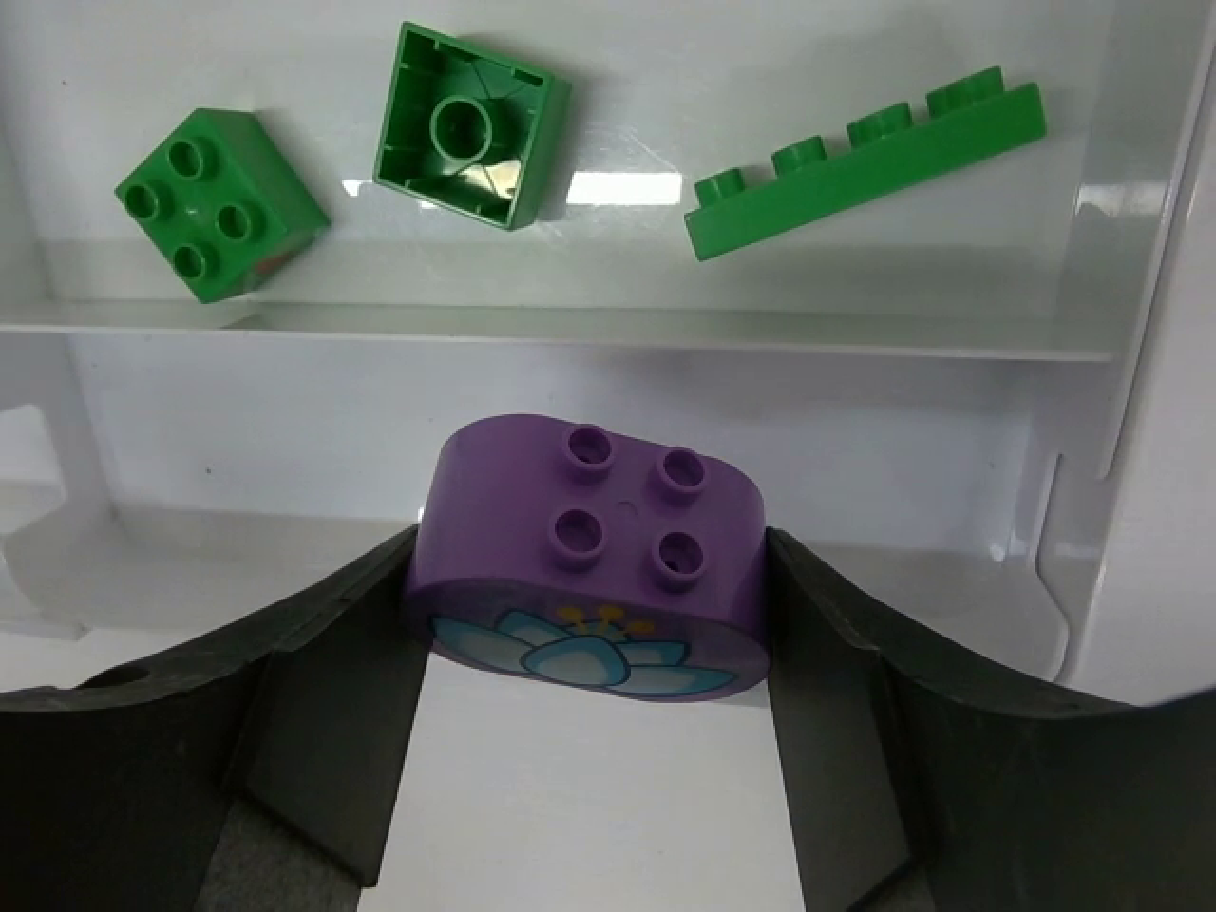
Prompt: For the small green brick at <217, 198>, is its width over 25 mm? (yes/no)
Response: Yes

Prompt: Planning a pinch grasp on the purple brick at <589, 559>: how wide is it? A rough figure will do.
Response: 58 mm

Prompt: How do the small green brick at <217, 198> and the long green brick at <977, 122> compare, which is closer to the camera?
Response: The long green brick

